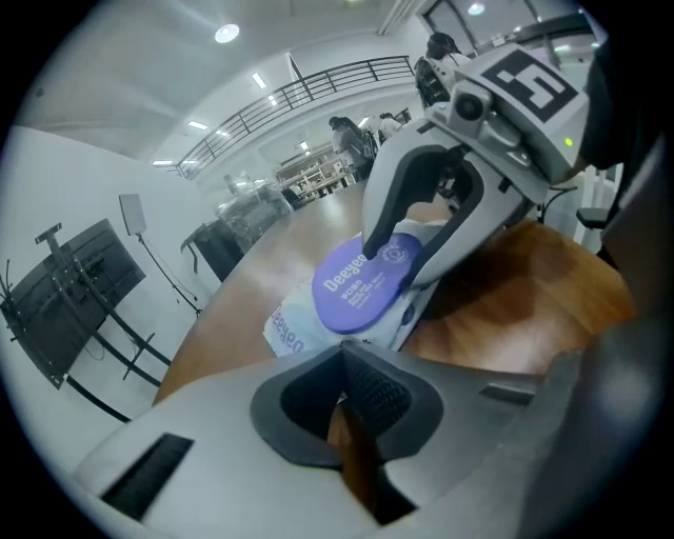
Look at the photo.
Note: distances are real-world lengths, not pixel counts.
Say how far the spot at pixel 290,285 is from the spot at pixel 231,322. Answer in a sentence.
The spot at pixel 231,322 lies at a distance from the spot at pixel 290,285 of about 4.7in.
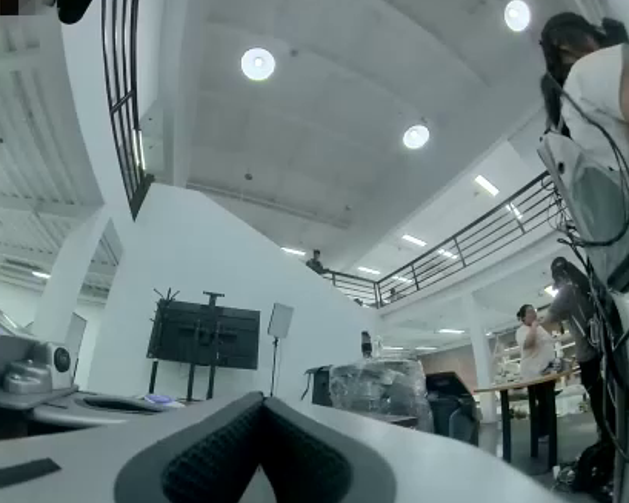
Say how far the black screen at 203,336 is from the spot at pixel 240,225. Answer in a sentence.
The spot at pixel 240,225 lies at a distance from the black screen at 203,336 of about 72.1in.
